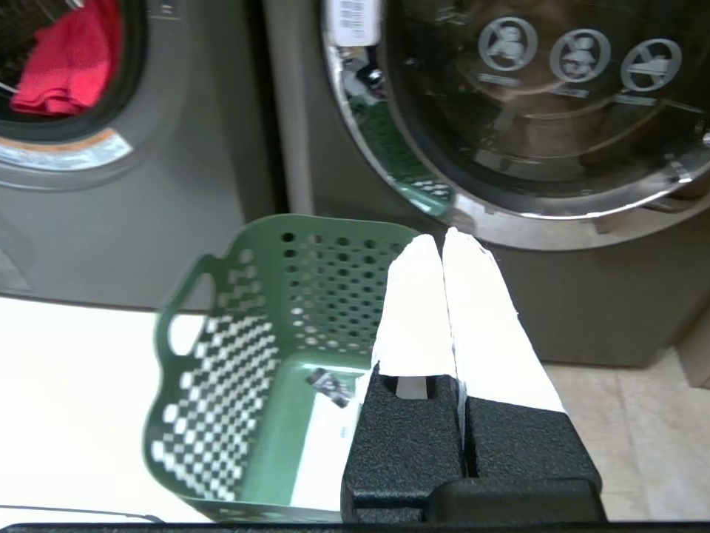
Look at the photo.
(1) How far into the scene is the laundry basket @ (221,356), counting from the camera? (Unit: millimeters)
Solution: ~642 millimeters
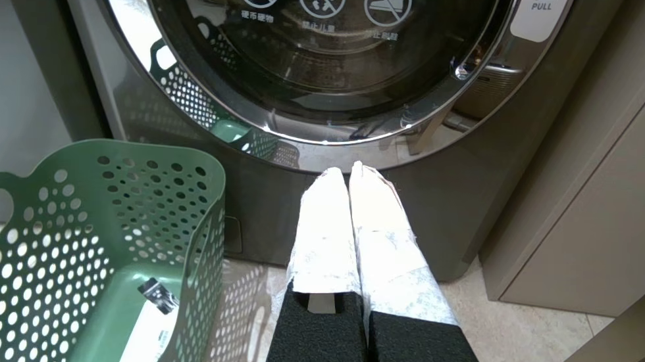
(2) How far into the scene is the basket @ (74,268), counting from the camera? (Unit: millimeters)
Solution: ~699 millimeters
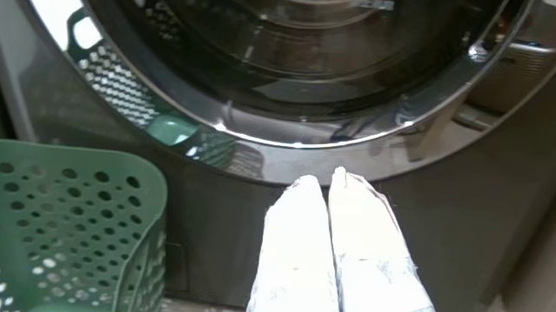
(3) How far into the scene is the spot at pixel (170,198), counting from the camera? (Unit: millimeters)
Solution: ~730 millimeters
